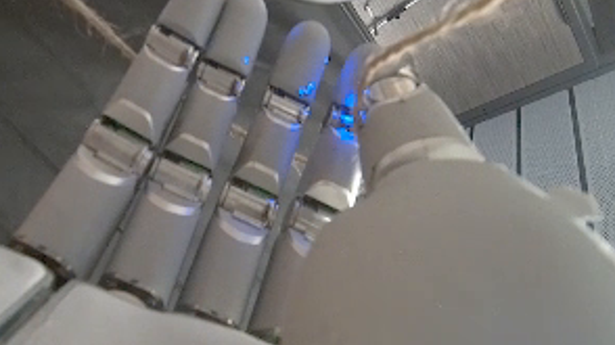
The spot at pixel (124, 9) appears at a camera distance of 674 millimetres.
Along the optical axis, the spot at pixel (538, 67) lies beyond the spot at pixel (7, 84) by 1736 millimetres.
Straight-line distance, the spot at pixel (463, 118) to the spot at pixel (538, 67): 360 millimetres.
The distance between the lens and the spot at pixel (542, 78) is 2252 millimetres.
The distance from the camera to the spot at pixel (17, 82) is 509 millimetres.
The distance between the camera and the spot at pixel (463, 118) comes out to 2446 millimetres.
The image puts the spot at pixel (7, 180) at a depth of 471 millimetres.
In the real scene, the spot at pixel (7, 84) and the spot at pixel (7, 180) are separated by 108 millimetres, point to point.
